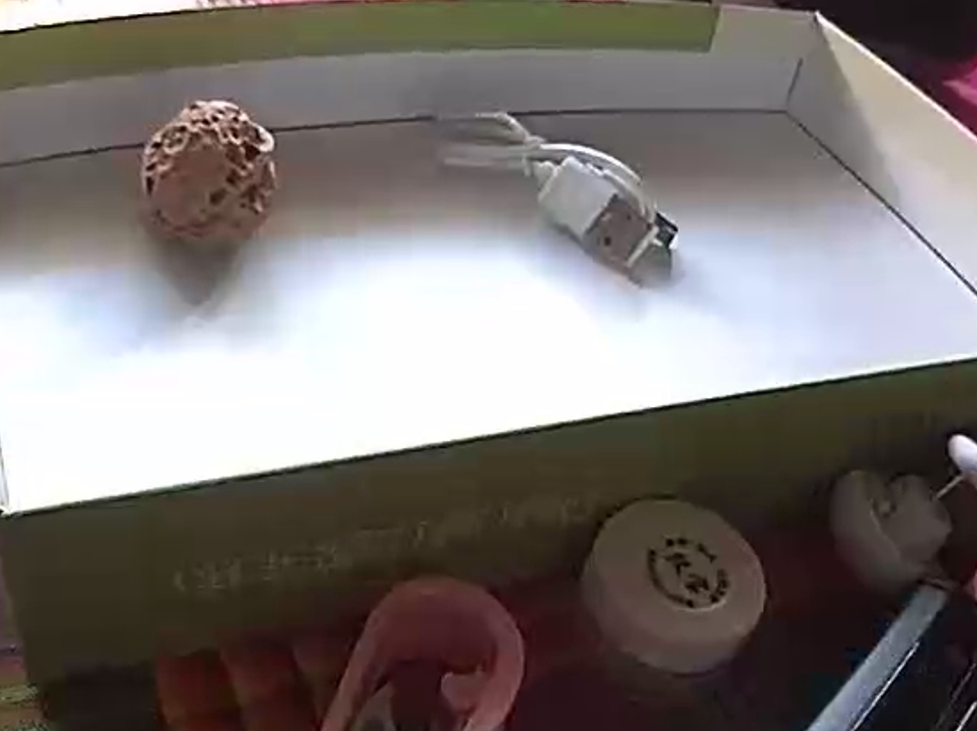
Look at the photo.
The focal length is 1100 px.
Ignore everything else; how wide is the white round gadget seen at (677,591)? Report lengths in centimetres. roughly 2.6 cm
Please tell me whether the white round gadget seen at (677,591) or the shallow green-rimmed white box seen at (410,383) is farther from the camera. I think the shallow green-rimmed white box.
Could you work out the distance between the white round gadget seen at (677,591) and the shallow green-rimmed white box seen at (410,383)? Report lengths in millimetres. I get 70 mm.
